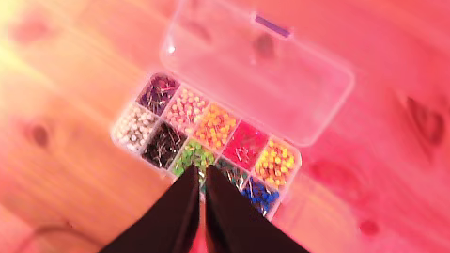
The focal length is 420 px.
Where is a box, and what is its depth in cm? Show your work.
Location: (243, 95)
Opposite edges: (163, 69), (310, 144)
Apparent size = √((310 − 163)² + (144 − 69)²) = 165 px
Actual size ≈ 12.3 cm
Distance from the camera = focal length × actual size ÷ apparent size = 420 × 12.3 ÷ 165 = 31.3 cm
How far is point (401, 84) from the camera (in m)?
0.321
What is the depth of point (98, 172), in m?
0.312
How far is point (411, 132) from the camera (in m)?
0.311
